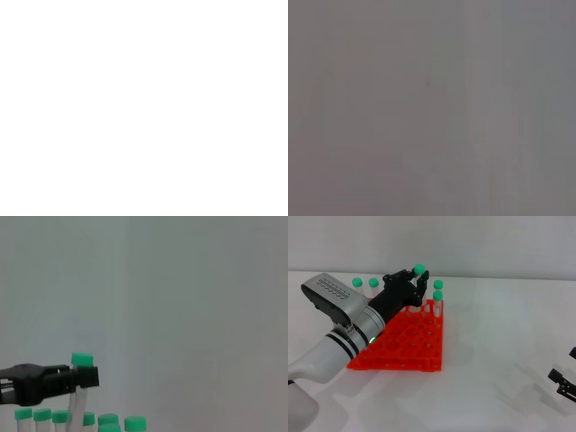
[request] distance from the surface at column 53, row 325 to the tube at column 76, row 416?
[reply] 29.3 cm
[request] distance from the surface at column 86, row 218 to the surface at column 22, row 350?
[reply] 26.1 cm
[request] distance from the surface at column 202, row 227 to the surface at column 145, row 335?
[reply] 16.9 cm
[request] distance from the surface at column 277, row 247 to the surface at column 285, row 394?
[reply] 16.9 cm
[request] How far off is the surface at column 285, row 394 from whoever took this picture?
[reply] 58.7 cm
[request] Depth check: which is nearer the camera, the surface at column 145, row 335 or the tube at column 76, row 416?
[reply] the tube at column 76, row 416
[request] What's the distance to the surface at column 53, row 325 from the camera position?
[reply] 79.1 cm
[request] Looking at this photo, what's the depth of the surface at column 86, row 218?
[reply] 73.1 cm
